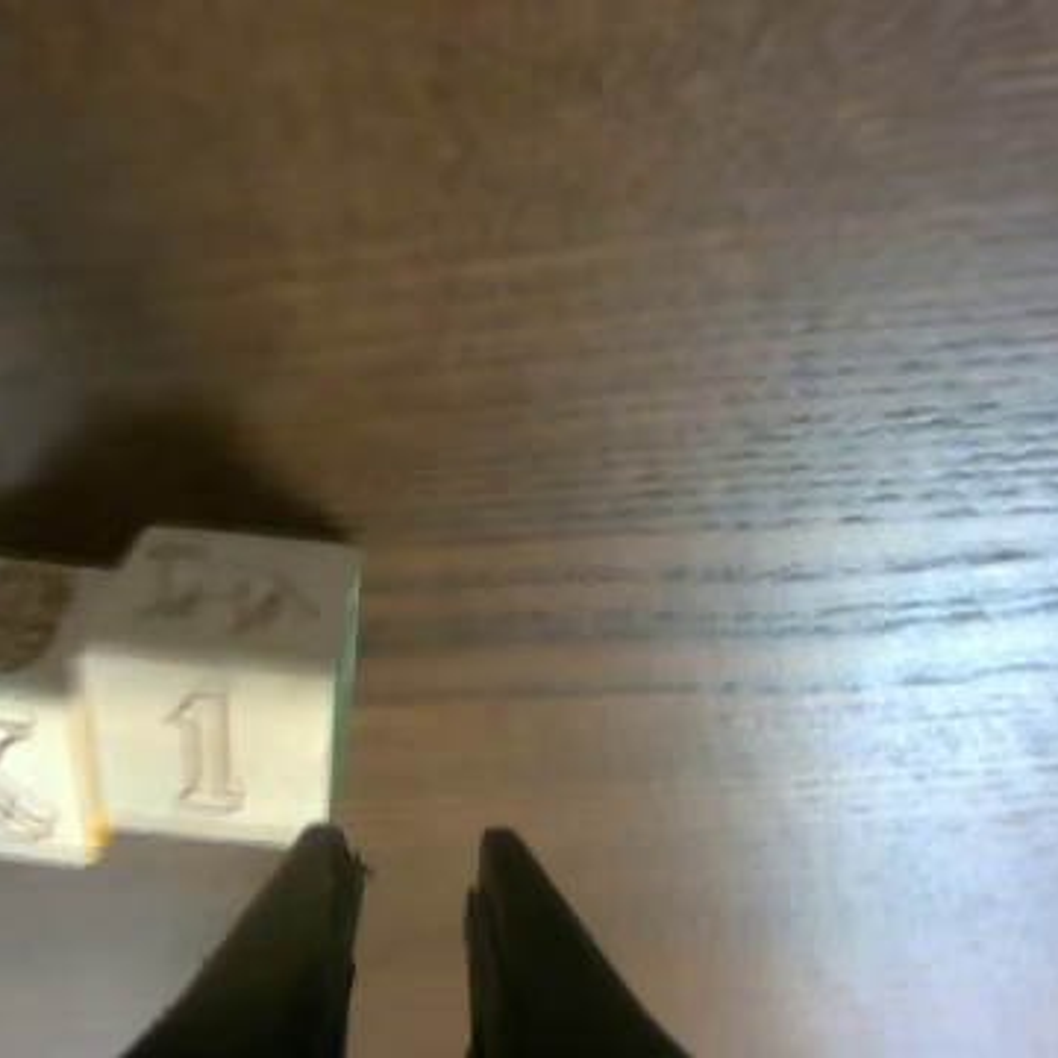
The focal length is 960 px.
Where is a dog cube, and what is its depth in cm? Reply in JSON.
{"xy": [221, 618], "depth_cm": 11.9}
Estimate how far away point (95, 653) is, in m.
0.11
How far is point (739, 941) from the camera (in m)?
0.17
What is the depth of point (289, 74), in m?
0.11
